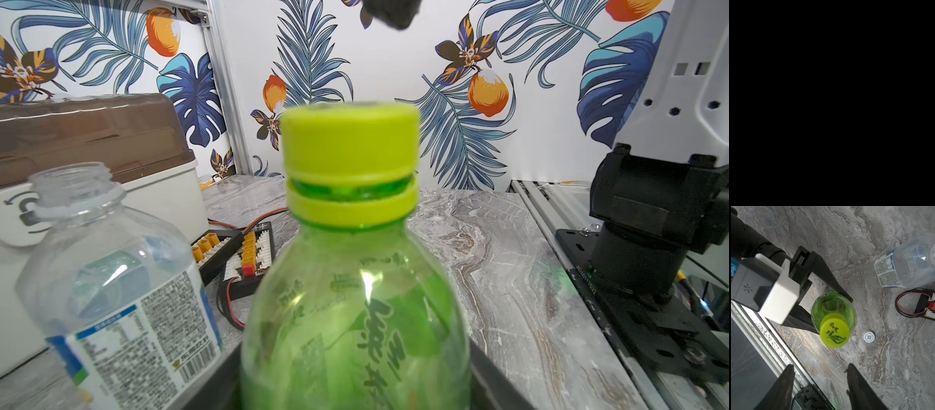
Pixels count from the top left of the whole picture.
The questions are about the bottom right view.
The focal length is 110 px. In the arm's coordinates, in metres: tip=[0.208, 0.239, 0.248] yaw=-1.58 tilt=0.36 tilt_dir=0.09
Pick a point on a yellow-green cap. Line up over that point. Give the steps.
Yellow-green cap: at (835, 333)
Going straight down, the gripper lands at: (824, 315)
Offset right in the image ≈ 0.012 m
Offset up in the image ≈ 0.024 m (measured parallel to the ground, though from here the point appears below the landing spot)
Image right, in the arm's axes = (cos(yaw), sin(yaw)) = (cos(-1.58), sin(-1.58)) = (-0.009, -1.000)
Image up, in the arm's axes = (-sin(yaw), cos(yaw)) = (1.000, -0.009)
Move = offset right × image right + offset up × image up = 0.012 × (-0.009, -1.000) + 0.024 × (1.000, -0.009) = (0.024, -0.012) m
Target = tip + move = (0.208, 0.239) + (0.024, -0.012) = (0.232, 0.227) m
Length of the move = √(0.024² + (-0.012)²) = 0.027 m
Already lined up (within 0.02 m)? 0.027 ≥ 0.02, so no
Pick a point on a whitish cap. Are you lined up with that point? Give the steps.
Whitish cap: at (868, 337)
Going straight down, the gripper lands at: (824, 315)
Offset right in the image ≈ 0.125 m
Offset up in the image ≈ -0.054 m
Image right, in the arm's axes = (cos(yaw), sin(yaw)) = (cos(-1.58), sin(-1.58)) = (-0.009, -1.000)
Image up, in the arm's axes = (-sin(yaw), cos(yaw)) = (1.000, -0.009)
Move = offset right × image right + offset up × image up = 0.125 × (-0.009, -1.000) + (-0.054) × (1.000, -0.009) = (-0.055, -0.125) m
Target = tip + move = (0.208, 0.239) + (-0.055, -0.125) = (0.153, 0.114) m
Length of the move = √((-0.055)² + (-0.125)²) = 0.137 m
Lined up (within 0.02 m)? 0.137 ≥ 0.02, so no
